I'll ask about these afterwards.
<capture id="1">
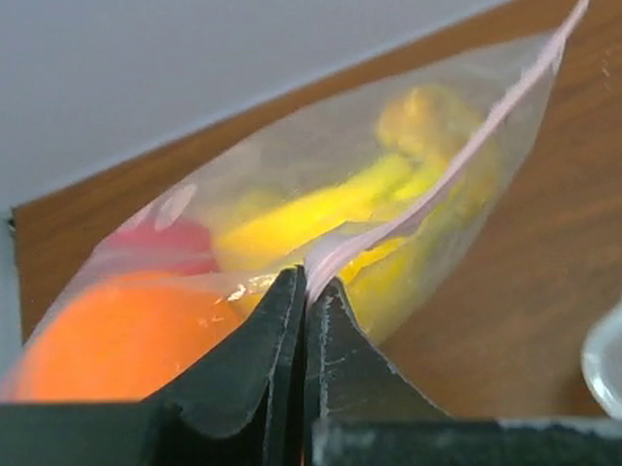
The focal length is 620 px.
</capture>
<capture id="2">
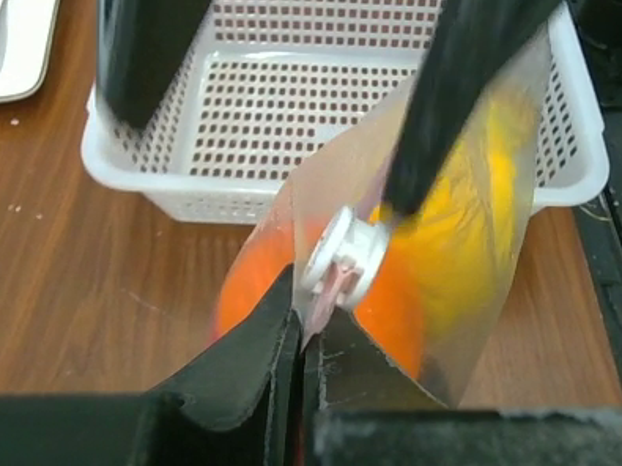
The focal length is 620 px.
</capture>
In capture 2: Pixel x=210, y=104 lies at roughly 55.1 centimeters from the camera.
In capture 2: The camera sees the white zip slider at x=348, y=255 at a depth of 10.3 centimeters.
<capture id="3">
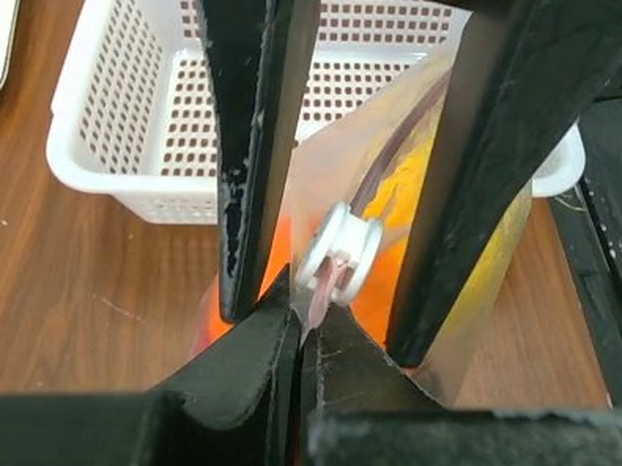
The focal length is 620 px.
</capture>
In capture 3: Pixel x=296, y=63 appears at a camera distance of 10.1 centimeters.
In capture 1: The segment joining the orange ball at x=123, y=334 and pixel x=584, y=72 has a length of 60.0 centimeters.
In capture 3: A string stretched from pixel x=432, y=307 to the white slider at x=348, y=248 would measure 1.9 centimeters.
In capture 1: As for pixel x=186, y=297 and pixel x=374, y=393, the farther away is pixel x=186, y=297.
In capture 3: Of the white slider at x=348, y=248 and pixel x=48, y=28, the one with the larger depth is pixel x=48, y=28.
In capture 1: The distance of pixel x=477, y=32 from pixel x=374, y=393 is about 67.3 centimeters.
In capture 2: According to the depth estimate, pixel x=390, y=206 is 9.1 centimeters from the camera.
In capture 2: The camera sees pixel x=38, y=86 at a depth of 53.9 centimeters.
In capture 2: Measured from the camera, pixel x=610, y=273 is 47.5 centimeters away.
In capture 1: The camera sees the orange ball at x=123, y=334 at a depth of 16.6 centimeters.
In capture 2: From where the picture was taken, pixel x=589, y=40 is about 57.3 centimeters away.
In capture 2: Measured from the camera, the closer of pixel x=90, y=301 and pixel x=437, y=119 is pixel x=437, y=119.
